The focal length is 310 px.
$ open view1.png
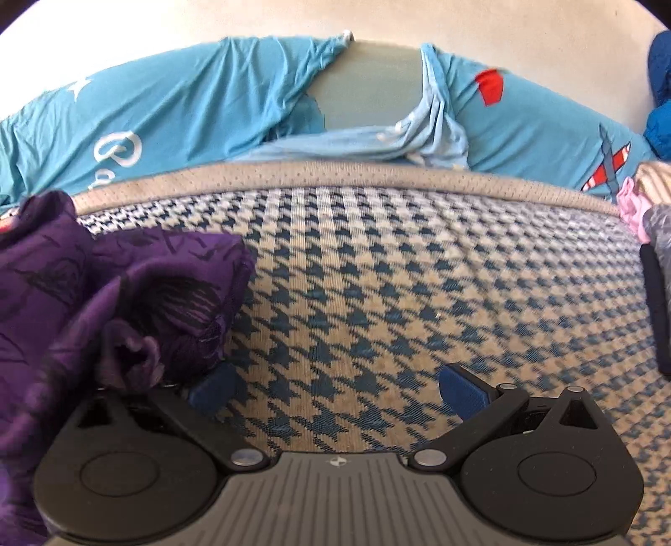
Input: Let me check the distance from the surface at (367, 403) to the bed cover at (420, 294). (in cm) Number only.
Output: 9
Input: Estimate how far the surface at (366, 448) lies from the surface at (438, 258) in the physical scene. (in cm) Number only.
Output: 16
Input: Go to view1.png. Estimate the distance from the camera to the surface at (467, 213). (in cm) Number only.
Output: 30
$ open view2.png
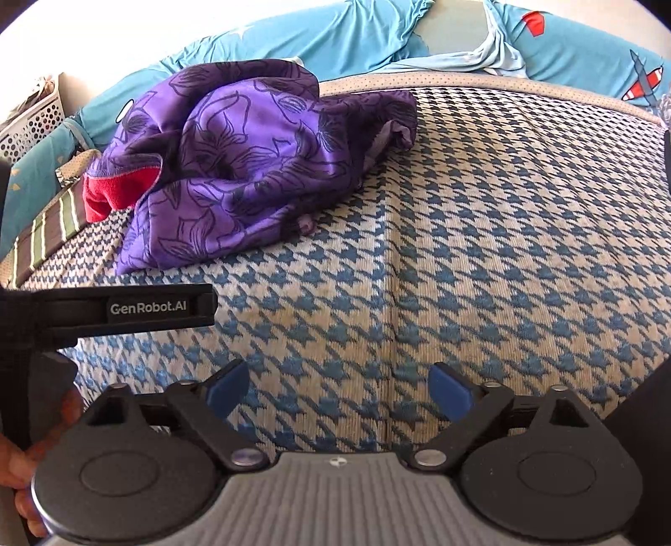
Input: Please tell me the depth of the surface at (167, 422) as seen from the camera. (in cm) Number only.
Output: 8
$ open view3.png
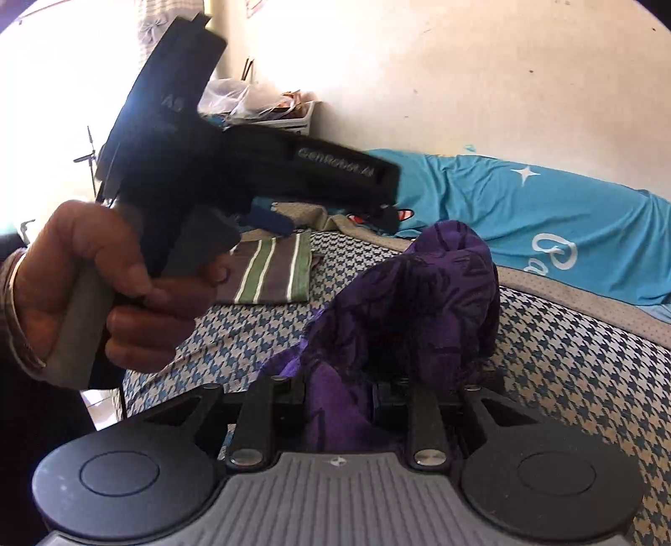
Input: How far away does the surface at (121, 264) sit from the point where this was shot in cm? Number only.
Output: 10
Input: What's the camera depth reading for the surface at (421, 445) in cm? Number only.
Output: 6
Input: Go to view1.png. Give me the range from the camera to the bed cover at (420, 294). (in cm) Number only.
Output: 22
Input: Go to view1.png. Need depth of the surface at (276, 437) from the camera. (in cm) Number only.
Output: 15
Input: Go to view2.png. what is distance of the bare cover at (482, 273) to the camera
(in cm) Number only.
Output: 19
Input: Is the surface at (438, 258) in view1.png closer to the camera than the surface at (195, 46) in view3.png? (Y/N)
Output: N
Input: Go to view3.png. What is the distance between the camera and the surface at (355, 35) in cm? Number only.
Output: 60
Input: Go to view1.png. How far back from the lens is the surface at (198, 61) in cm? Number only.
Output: 26
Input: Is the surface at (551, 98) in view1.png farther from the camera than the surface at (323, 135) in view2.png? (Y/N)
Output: Y
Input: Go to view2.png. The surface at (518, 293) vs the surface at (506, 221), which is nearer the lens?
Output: surface at (518, 293)
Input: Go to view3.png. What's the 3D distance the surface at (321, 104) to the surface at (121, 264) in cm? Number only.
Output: 86
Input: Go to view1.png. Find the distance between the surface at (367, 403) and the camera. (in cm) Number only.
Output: 16
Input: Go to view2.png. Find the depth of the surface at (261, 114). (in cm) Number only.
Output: 23
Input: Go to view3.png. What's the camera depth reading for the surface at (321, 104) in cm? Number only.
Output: 79
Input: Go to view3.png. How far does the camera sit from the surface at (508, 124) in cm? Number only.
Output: 44
